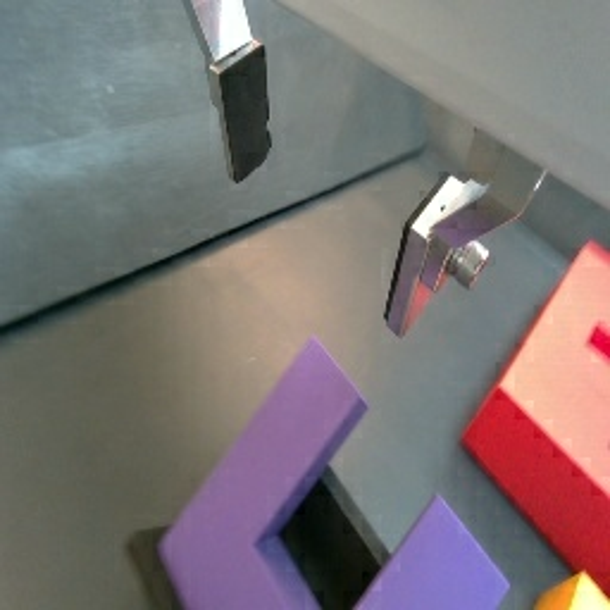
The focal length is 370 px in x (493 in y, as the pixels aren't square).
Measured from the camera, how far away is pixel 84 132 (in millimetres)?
266

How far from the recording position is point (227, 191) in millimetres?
333

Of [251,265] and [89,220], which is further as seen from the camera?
[251,265]

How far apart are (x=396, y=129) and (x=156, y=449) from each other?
1.390 ft

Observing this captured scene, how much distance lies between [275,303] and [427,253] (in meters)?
0.206

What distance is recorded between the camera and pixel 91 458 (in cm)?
20.8

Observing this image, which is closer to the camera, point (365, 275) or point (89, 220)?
point (89, 220)

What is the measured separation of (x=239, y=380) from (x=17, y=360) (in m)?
0.138

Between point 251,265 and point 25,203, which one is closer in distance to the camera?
point 25,203

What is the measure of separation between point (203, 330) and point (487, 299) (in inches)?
11.11

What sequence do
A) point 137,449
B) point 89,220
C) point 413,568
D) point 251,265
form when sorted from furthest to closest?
point 251,265
point 89,220
point 137,449
point 413,568

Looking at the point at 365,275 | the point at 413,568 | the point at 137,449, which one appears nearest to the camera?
the point at 413,568

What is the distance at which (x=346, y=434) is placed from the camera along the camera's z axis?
0.167 metres

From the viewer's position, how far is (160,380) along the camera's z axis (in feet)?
0.804

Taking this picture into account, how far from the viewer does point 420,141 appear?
20.70 inches

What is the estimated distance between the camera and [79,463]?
0.673 ft

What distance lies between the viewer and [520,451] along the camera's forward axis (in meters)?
0.236

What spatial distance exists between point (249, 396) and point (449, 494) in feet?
0.467

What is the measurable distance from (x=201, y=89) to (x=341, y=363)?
215 mm

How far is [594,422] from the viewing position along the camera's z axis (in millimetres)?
235

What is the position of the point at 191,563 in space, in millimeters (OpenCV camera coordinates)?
(-45, 83, 158)

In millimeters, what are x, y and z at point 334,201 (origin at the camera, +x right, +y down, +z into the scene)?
(41, -86, 413)

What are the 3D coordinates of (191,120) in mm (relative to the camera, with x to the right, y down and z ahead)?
(-91, -118, 316)
